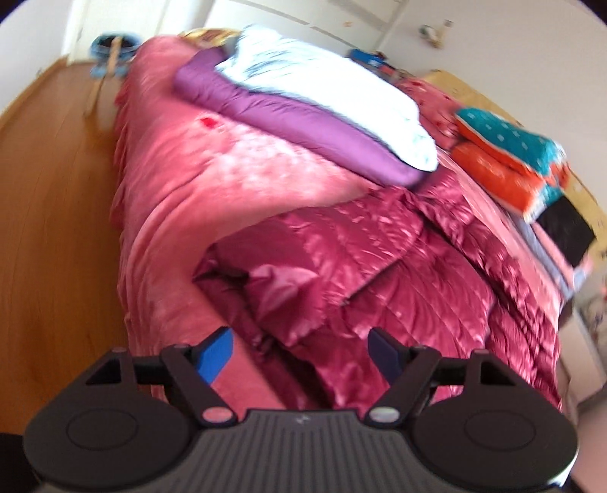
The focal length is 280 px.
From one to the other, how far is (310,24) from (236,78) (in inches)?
82.63

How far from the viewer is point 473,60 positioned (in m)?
1.37

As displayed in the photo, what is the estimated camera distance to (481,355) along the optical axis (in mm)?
80

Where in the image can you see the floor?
(49, 212)

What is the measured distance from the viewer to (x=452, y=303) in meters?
0.30

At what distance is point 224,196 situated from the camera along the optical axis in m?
0.26

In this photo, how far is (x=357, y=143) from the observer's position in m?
0.41

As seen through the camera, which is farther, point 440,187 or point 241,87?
point 440,187

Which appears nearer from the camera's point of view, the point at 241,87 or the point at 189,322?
the point at 189,322

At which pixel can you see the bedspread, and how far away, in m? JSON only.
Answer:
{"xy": [213, 182], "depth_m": 0.263}

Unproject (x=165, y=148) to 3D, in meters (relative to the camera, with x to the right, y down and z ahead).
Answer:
(-0.158, -0.137, 0.280)

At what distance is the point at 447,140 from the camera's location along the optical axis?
129.6 centimetres

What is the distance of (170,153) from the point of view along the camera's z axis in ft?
0.90

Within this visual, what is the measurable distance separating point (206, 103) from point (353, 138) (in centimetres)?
22.8

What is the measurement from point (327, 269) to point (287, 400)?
106mm

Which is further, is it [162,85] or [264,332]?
[162,85]

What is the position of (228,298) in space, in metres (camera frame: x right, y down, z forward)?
(-0.046, 0.021, 0.173)

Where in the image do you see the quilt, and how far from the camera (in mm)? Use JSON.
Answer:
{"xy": [304, 125], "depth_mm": 374}

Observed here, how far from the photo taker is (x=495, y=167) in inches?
42.69

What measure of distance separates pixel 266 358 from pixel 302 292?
45 millimetres
